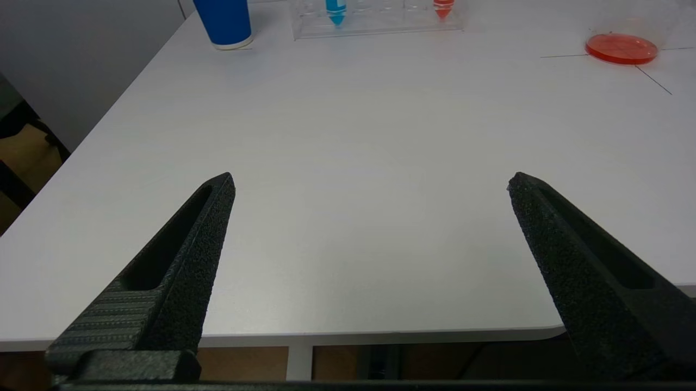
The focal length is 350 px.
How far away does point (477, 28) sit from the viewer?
0.492 metres

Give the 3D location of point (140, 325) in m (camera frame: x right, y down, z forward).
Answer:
(-0.039, 0.025, 0.067)

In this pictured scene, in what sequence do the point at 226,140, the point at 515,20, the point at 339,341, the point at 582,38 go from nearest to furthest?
the point at 339,341 < the point at 226,140 < the point at 582,38 < the point at 515,20

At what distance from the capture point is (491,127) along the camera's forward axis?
1.089ft

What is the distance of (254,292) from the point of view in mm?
227

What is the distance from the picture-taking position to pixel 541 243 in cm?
10.2

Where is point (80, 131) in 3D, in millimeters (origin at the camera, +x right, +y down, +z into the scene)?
(-664, -154, 873)

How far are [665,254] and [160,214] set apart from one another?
364 millimetres

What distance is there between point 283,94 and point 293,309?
0.262 m

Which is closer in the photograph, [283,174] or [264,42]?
[283,174]

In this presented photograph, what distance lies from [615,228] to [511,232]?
0.238ft

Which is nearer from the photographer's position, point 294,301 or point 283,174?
point 294,301

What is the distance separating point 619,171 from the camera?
281 millimetres

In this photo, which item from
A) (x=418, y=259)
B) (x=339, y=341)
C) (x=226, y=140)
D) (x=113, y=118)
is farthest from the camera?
(x=113, y=118)

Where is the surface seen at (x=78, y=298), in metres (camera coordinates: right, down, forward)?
(-0.179, 0.071, 0.234)

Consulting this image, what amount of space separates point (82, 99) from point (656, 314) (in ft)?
3.329

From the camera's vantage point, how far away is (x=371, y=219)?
26.4 centimetres

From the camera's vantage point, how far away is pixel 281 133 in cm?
34.6

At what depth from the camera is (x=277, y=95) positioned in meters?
0.400

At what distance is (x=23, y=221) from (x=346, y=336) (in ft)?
0.931

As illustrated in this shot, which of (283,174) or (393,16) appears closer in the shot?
(283,174)

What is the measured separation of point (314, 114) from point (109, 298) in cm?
31.2

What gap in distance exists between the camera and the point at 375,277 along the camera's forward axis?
22.9 cm
